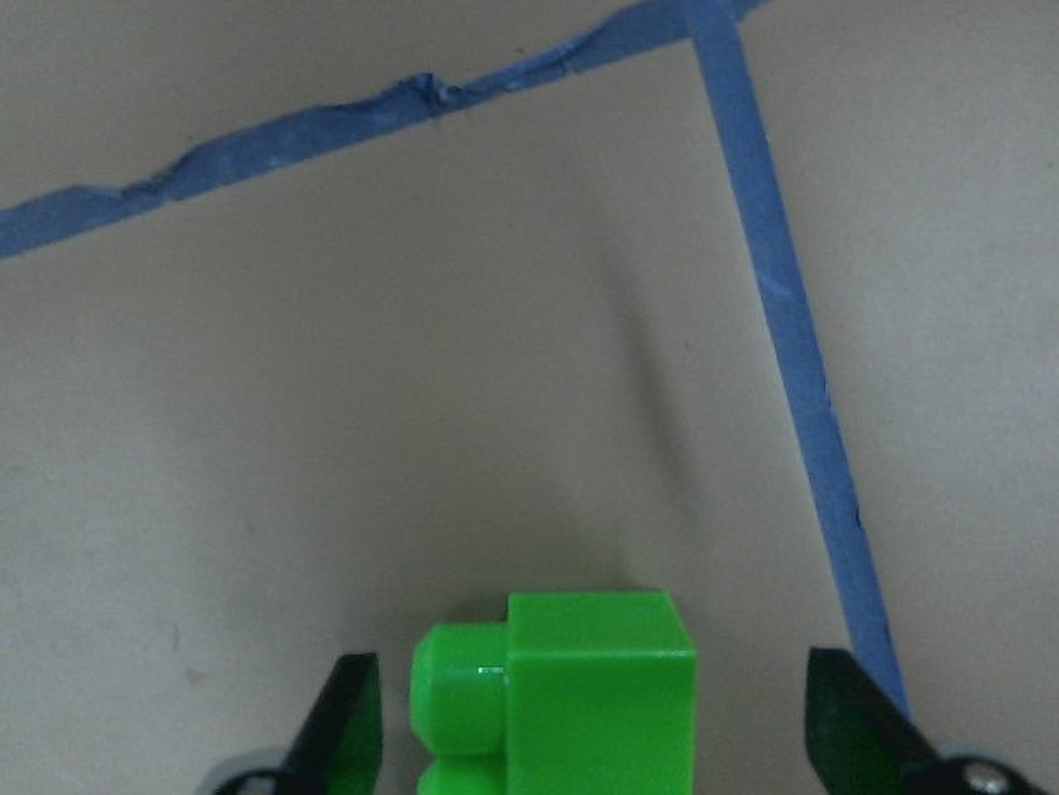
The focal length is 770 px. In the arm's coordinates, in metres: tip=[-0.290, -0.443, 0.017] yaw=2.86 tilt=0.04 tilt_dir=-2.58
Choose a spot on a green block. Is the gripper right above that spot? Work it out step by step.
Green block: pixel (560, 699)
Where the gripper would land: (589, 674)
Gap right in the image: about -0.007 m
Gap up in the image: about -0.001 m
Image right, in the arm's axes = (cos(yaw), sin(yaw)) = (cos(2.86), sin(2.86)) = (-0.961, 0.278)
Image up, in the arm's axes = (-sin(yaw), cos(yaw)) = (-0.278, -0.961)
Move = gap right * image right + gap up * image up = -0.007 * (-0.961, 0.278) + (-0.001) * (-0.278, -0.961) = (0.007, -0.001) m
Target = tip + move = (-0.290, -0.443) + (0.007, -0.001) = (-0.283, -0.444) m
Length of the move = sqrt(0.007^2 + (-0.001)^2) = 0.007 m
Lined up (within 0.02 m)? 0.007 < 0.02, so yes
